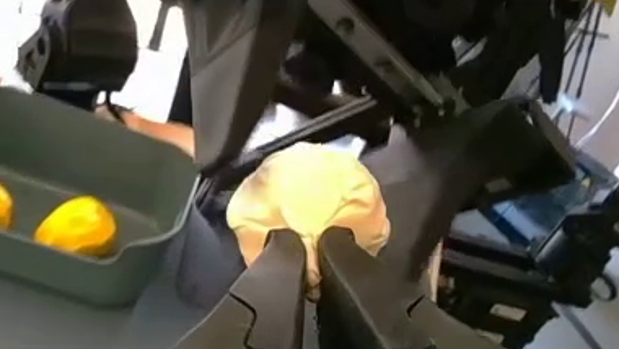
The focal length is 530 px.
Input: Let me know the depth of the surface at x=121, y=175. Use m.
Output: 0.450
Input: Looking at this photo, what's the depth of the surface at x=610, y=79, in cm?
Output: 299.8
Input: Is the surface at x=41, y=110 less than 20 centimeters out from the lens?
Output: No
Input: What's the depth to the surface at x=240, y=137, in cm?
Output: 12.2
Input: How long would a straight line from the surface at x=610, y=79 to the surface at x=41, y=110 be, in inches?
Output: 126.0
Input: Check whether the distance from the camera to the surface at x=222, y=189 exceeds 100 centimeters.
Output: No
